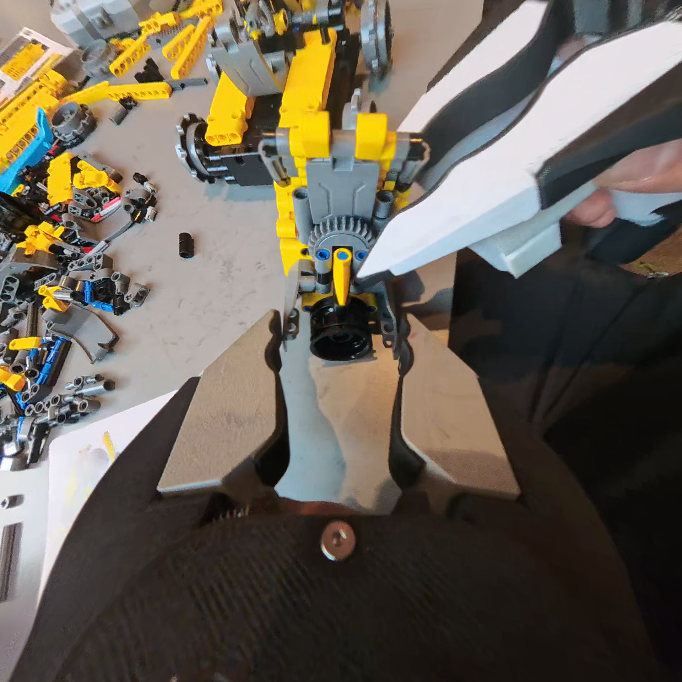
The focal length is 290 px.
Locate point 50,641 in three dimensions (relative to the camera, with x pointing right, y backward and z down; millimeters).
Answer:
(-43, -42, 44)

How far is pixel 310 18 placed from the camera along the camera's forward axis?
0.650 feet

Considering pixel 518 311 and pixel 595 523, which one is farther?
pixel 518 311

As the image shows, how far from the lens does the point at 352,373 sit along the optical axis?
6.04 inches

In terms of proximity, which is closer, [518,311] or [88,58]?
[518,311]

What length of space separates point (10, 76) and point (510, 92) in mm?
557

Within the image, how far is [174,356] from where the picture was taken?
182 millimetres

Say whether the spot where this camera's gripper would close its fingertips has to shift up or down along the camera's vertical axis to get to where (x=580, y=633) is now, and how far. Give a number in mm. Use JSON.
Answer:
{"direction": "down", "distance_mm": 57}

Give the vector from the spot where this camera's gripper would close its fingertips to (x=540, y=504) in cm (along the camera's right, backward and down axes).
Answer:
(4.1, 9.4, 4.8)

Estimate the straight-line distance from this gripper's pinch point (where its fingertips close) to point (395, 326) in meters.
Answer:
0.031

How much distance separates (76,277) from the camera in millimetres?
210

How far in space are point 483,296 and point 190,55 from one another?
0.335m

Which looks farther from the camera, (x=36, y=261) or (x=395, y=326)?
(x=36, y=261)

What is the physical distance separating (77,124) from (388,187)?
0.332 meters

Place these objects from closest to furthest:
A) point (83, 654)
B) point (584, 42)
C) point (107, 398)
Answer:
point (83, 654) → point (584, 42) → point (107, 398)

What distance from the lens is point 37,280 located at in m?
0.219

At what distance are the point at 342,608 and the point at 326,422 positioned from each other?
107 mm

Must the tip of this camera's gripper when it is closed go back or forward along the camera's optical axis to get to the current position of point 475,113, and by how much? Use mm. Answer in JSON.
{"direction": "back", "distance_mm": 40}

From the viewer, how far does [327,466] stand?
144 millimetres

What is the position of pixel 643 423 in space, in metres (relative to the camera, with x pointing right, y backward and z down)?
(0.162, -0.153, 0.044)

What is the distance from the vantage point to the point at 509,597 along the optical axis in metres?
0.043

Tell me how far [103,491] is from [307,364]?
0.348ft

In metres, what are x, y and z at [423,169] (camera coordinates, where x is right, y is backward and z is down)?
(0.036, -0.125, -0.075)

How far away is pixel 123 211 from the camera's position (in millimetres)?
226

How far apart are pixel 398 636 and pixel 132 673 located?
0.116 ft

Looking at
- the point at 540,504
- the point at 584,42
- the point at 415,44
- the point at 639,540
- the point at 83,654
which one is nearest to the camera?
the point at 83,654

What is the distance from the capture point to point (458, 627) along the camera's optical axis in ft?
0.134
